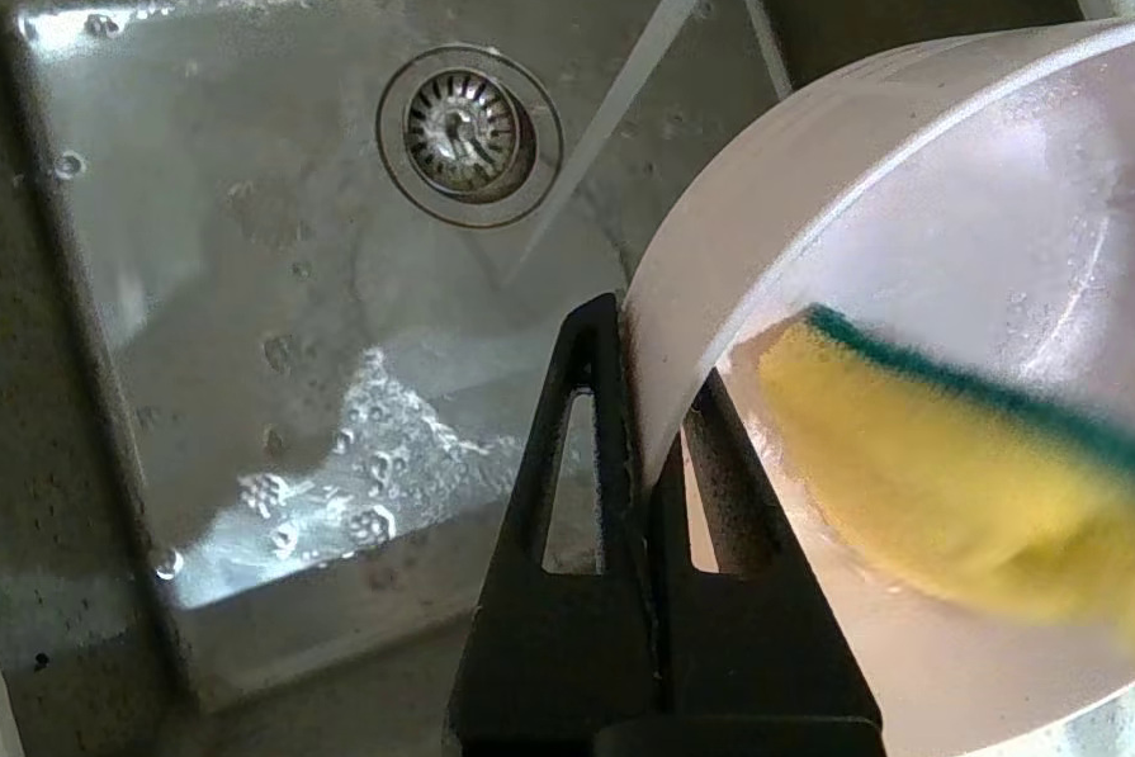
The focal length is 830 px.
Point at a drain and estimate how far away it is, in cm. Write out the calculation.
Position in the image: (469, 135)
Opposite edges: (378, 118), (558, 154)
Size in pixels = √((558 - 378)² + (154 - 118)²) = 184 px
Physical size ≈ 11.6 cm
Depth = focal length × physical size / size in pixels = 830 × 11.6 / 184 = 52.3 cm
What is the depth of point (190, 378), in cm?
44.7
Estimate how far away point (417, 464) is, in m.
0.473
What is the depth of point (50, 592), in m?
0.286
